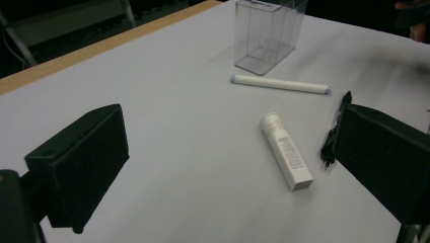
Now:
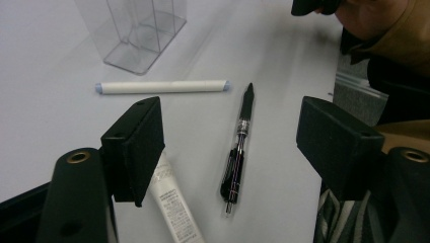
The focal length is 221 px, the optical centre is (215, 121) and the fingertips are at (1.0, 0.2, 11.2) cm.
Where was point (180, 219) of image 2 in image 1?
[292, 154]
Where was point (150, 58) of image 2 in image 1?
[268, 66]
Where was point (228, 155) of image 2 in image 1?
[327, 133]
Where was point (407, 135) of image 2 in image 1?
out of view
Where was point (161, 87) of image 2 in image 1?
[277, 83]
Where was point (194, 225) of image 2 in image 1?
[302, 160]
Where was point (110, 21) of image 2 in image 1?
[245, 40]
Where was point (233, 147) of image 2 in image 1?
[332, 128]
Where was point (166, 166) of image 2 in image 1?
[282, 123]
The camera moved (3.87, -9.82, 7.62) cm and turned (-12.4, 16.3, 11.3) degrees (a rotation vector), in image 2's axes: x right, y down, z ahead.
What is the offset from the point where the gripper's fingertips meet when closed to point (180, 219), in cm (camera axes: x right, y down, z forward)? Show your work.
In image 1: (292, 154)
Lens distortion: small
Without the rotation = (292, 154) rotated by (12.4, -16.3, -11.3) degrees = (226, 97)
Parallax in y = 97 − 219 = -122 px
Pixels from centre = 97 − 121 = -24 px
Depth = (focal length × move down − pixels from centre × move ahead) / parallax = (221 × (-9.82) − (-24) × 7.62) / (-122) = (-2170.22 − (-182.88)) / (-122) = -1987.34 / (-122) = 16.3 cm
Right of the camera = (x − centre x) × depth / focal length = (180 − 215) × 16.3 / 221 = -2.6 cm
Down from the camera = (y − centre y) × depth / focal length = (219 − 121) × 16.3 / 221 = 7.2 cm
Offset = (right, down, depth) − fingertips = (-2.6, 7.2, 16.3) − (1.0, 0.2, 11.2) = (-3.6, 7.0, 5.1) cm
Between the fingers? no
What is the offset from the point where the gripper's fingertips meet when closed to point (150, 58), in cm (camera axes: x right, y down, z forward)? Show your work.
In image 1: (268, 66)
Lens distortion: small
Without the rotation = (268, 66) rotated by (12.4, -16.3, -11.3) degrees = (189, 9)
Parallax in y = 9 − 58 = -49 px
Pixels from centre = 9 − 121 = -112 px
Depth = (focal length × move down − pixels from centre × move ahead) / parallax = (221 × (-9.82) − (-112) × 7.62) / (-49) = (-2170.22 − (-853.44)) / (-49) = -1316.78 / (-49) = 26.9 cm
Right of the camera = (x − centre x) × depth / focal length = (150 − 215) × 26.9 / 221 = -7.9 cm
Down from the camera = (y − centre y) × depth / focal length = (58 − 121) × 26.9 / 221 = -7.7 cm
Offset = (right, down, depth) − fingertips = (-7.9, -7.7, 26.9) − (1.0, 0.2, 11.2) = (-8.9, -7.9, 15.7) cm
Between the fingers? no
